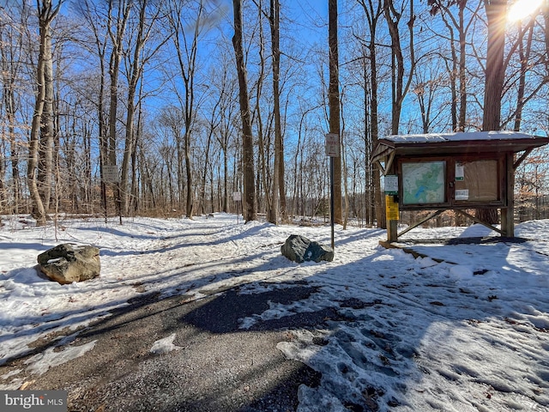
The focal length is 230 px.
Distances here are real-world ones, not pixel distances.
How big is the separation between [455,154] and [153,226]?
1235cm

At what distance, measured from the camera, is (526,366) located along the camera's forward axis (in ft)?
5.84

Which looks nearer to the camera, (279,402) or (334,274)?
(279,402)

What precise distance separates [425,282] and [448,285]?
283mm

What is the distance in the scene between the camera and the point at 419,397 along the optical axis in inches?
58.7

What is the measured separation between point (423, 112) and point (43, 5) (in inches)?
874

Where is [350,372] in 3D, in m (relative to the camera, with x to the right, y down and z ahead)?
(0.57, 1.25, 1.73)

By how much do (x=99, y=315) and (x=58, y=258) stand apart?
1.96 metres

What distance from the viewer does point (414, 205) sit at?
5.56m

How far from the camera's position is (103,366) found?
1.95m

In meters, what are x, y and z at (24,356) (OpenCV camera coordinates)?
(-2.36, 1.42, 2.17)

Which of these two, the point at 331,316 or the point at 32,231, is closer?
the point at 331,316

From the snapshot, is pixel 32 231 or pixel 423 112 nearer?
pixel 32 231

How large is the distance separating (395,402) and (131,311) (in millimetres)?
3101

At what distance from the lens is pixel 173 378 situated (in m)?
1.72

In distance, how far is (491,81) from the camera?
698 centimetres

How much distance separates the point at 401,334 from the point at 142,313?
3002 mm

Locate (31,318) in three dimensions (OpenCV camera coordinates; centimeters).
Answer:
(-309, 143, 292)

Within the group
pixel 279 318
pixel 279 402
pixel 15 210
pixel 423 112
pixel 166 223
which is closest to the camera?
pixel 279 402

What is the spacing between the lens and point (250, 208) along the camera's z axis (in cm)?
1143

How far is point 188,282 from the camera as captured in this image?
13.3 feet

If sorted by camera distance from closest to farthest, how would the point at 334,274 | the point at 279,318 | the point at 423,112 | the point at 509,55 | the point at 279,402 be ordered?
the point at 279,402, the point at 279,318, the point at 334,274, the point at 509,55, the point at 423,112

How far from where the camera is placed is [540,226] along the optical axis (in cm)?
640
